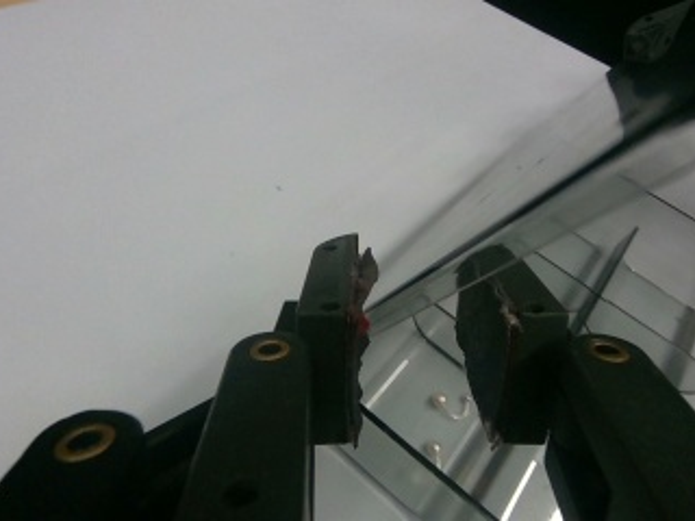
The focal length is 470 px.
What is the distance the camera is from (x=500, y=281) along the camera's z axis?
85 mm

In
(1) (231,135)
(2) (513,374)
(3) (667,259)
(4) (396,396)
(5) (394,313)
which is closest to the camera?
(2) (513,374)

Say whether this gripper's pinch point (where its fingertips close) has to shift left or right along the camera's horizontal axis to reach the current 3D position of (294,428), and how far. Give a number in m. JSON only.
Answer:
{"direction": "left", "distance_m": 0.021}

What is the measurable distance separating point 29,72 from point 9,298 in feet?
0.522

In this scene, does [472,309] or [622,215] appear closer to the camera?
[472,309]

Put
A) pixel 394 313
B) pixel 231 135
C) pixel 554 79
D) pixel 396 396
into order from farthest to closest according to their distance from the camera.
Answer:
pixel 554 79 → pixel 231 135 → pixel 396 396 → pixel 394 313

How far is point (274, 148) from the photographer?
10.63 inches

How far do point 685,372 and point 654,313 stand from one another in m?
0.033

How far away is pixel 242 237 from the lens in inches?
8.98

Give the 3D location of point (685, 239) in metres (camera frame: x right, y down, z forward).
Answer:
(0.166, -0.010, 0.223)

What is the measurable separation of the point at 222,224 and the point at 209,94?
0.349ft

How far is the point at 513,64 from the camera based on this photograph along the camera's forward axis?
1.222 feet

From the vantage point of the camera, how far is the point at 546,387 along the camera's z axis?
0.077 m

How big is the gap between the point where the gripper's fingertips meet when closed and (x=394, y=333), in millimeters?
97

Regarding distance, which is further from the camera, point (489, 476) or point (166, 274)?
point (166, 274)

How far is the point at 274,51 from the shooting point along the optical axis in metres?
0.331

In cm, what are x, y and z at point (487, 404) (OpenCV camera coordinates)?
(2.6, 2.6, 8.5)

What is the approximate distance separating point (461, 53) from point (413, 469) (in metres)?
0.333

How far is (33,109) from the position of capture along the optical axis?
0.856 feet

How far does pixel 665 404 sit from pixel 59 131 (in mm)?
288

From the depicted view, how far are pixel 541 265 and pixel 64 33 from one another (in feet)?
1.071

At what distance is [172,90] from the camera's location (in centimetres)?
28.9

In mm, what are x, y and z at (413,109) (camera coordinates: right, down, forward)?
(44, -101, 313)

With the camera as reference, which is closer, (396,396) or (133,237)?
(396,396)

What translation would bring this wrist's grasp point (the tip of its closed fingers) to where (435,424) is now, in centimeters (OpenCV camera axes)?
(2.0, 5.7, 7.1)

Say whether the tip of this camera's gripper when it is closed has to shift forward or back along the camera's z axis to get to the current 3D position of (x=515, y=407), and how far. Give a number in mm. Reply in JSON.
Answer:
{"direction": "back", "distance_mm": 34}

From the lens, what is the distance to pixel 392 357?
7.85 inches
